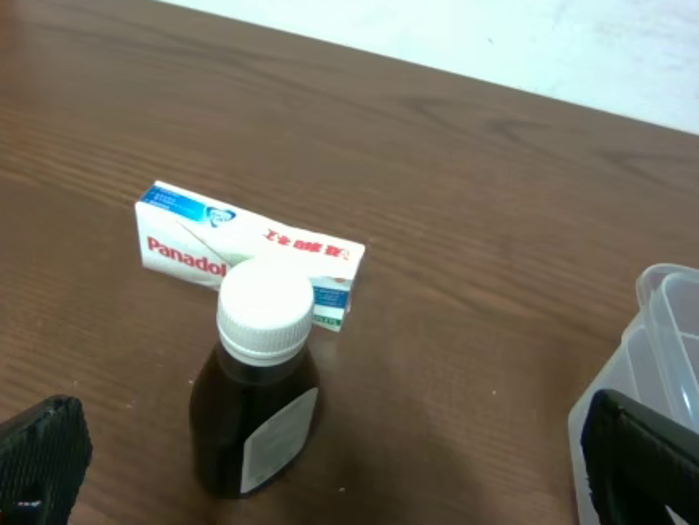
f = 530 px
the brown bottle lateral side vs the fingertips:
Left.
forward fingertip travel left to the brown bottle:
6.1cm.
